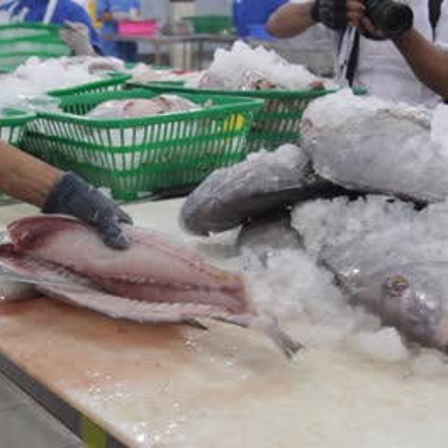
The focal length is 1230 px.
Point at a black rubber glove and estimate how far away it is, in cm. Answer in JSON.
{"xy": [89, 209], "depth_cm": 225.0}
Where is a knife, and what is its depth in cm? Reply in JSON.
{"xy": [17, 277], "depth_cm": 211.4}
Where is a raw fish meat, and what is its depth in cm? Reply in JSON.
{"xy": [128, 274], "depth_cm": 210.7}
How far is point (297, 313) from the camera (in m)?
2.06
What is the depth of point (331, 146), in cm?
221.3
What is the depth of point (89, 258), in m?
2.14
